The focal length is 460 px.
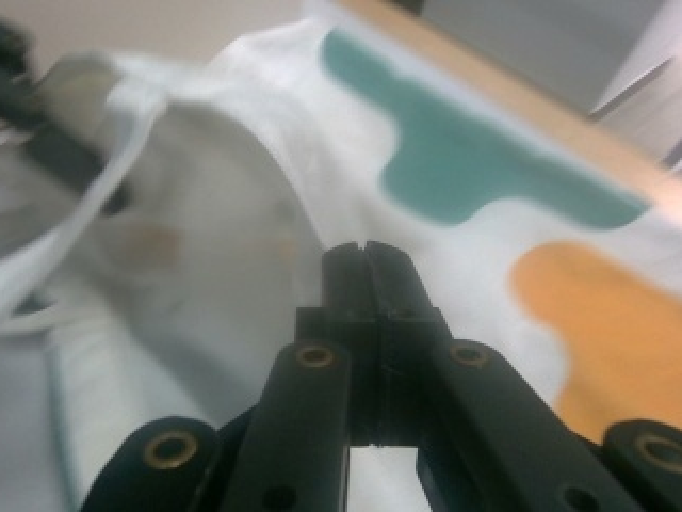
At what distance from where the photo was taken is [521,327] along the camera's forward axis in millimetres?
230

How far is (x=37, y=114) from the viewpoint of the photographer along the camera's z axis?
0.538 feet

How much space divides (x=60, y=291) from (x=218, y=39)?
0.271 meters

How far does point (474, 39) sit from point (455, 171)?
5.575 ft

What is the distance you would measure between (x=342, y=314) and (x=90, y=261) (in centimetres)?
17.4

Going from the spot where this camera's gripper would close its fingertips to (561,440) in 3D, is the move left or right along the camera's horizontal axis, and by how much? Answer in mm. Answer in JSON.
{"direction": "right", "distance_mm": 22}

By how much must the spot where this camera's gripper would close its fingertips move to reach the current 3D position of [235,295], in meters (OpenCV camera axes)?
(-0.051, 0.011, 0.090)

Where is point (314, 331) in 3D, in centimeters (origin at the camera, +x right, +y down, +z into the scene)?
(-0.5, 1.3, 8.2)

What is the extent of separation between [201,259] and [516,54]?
1.752m

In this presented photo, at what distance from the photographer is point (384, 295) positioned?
0.284 ft

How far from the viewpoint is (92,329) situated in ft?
0.675

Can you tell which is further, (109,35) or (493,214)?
(109,35)

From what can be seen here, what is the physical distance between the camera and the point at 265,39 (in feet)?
0.983

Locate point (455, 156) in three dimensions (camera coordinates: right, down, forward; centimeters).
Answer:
(6.7, -5.8, 27.5)

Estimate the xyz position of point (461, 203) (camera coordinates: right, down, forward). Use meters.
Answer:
(0.068, -0.030, 0.266)

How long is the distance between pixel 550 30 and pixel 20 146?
173.7 cm

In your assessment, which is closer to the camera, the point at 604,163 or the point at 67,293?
the point at 67,293

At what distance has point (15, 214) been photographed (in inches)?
9.39

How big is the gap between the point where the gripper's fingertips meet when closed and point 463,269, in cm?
14.8

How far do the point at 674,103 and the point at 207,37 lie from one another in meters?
2.095

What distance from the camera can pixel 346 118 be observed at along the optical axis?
29.4 centimetres

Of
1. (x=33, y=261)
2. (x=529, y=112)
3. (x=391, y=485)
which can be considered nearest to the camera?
(x=33, y=261)

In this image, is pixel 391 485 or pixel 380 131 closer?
pixel 391 485

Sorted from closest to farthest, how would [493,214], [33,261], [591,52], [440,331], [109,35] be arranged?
[440,331] → [33,261] → [493,214] → [109,35] → [591,52]

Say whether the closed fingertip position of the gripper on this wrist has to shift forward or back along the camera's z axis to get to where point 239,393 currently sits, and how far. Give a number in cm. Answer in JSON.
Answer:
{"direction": "forward", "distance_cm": 8.2}

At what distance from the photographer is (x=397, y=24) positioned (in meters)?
0.511

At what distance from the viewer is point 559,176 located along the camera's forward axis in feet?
0.832
